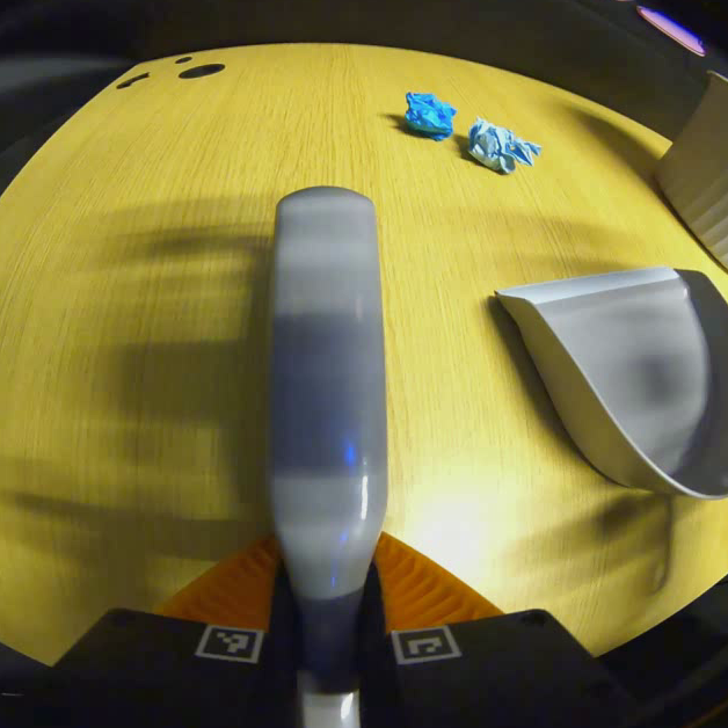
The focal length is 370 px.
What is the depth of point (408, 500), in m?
0.15
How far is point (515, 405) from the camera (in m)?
0.16
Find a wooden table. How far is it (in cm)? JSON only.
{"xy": [74, 386], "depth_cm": 15.4}
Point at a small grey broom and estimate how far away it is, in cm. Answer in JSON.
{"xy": [327, 351], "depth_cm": 10.9}
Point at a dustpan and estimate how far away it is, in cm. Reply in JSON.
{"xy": [632, 376], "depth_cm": 16.8}
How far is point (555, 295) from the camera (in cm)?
18.1
